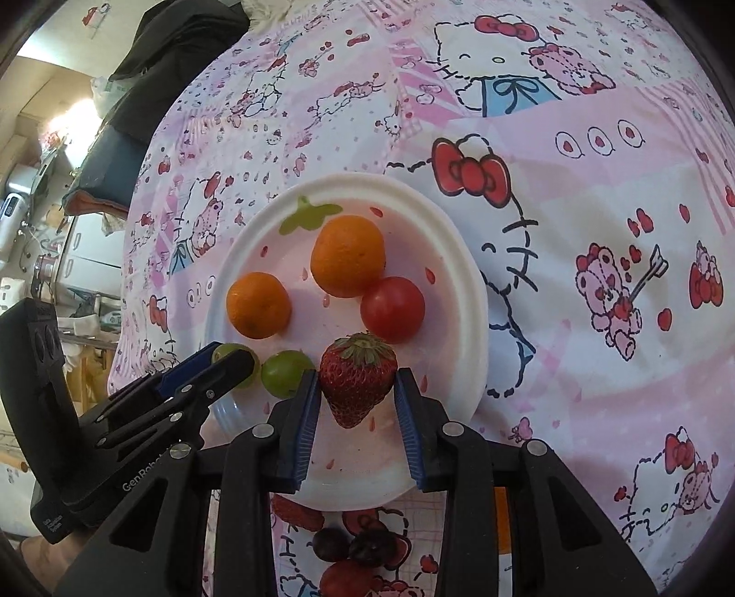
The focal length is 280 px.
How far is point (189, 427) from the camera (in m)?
0.099
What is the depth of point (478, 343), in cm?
10.5
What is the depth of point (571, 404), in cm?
8.9
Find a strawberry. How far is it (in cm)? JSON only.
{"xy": [357, 377], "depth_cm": 10.7}
